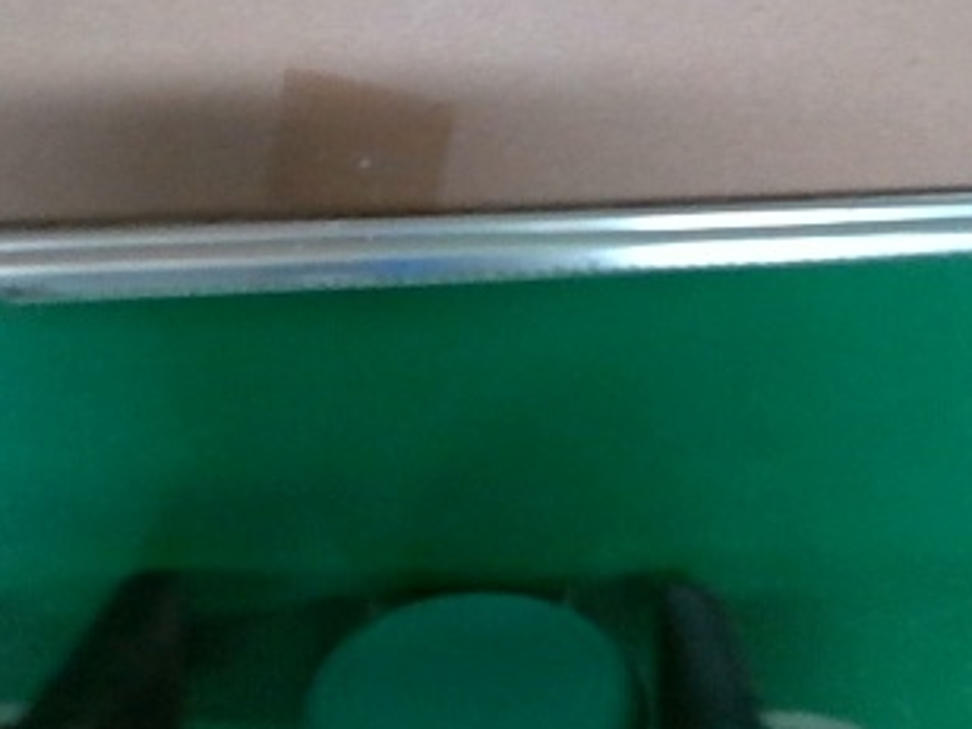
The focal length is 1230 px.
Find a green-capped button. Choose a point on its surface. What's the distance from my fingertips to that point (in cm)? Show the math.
Where the fingertips would meet: pixel (426, 645), depth ~ 16.4 cm
Green-capped button: pixel (474, 717), depth ~ 13.1 cm
Forward = object depth - fingertip depth = 13.1 - 16.4 = -3.3 cm
Right of the fingertips ~ 0.7 cm
Down from the fingertips ~ -0.4 cm
Distance = sqrt(forward**2 + right**2 + down**2) = sqrt((-3.3)**2 + 0.7**2 + (-0.4)**2) = 3.4 cm
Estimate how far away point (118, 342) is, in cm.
14.1
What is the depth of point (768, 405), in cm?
14.7
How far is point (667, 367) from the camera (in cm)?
14.5
